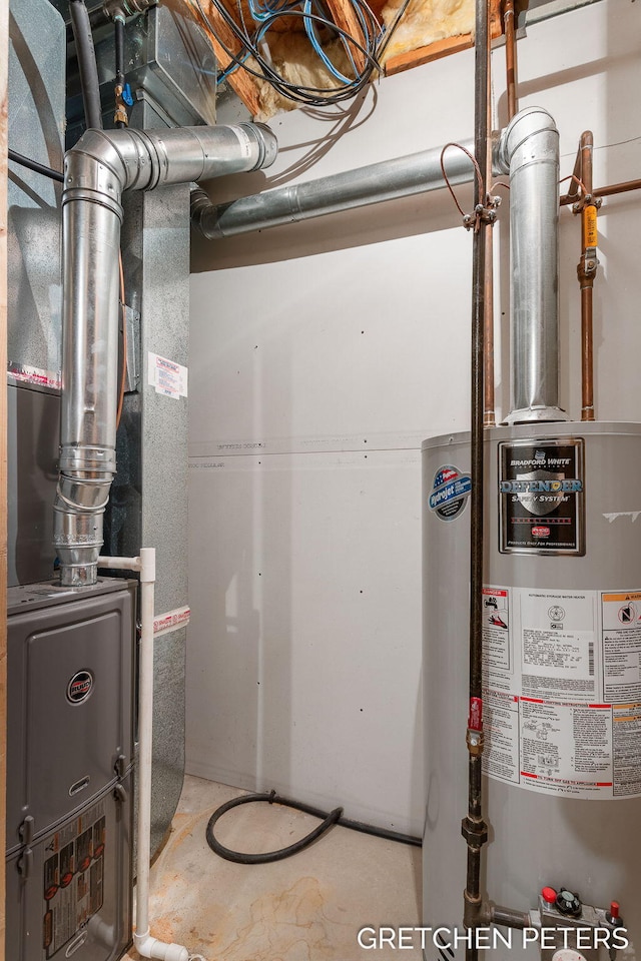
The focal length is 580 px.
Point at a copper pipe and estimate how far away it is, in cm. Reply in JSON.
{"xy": [489, 301], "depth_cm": 113.5}
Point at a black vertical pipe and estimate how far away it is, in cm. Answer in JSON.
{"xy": [119, 69], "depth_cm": 143.6}
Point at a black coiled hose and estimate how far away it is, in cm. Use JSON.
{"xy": [303, 841], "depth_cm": 149.7}
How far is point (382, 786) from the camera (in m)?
1.577
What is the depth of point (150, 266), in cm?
149.3
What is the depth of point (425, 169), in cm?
145.4
